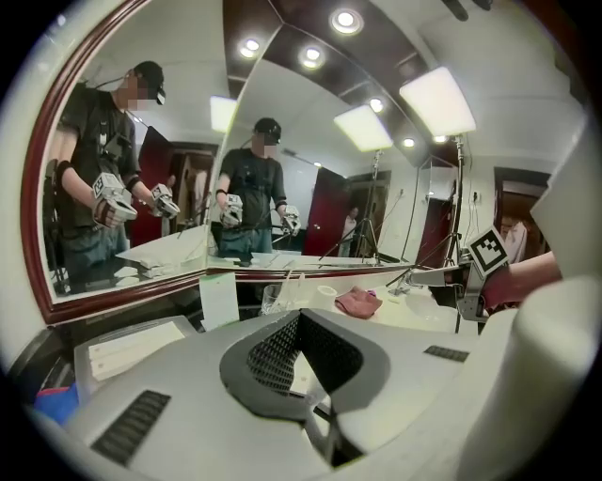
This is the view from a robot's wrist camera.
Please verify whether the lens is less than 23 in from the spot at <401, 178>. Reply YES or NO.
NO

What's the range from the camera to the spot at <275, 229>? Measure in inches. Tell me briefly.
The distance between the lens and the spot at <275, 229> is 109.6 in.

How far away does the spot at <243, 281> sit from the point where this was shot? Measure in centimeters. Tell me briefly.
The spot at <243, 281> is at a depth of 39.5 cm.

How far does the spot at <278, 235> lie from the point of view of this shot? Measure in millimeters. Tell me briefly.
Seen from the camera, the spot at <278, 235> lies at a depth of 2831 mm.

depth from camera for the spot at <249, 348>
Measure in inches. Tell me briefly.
In camera coordinates, the spot at <249, 348> has a depth of 2.2 in.

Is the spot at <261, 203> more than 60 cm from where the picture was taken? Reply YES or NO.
YES

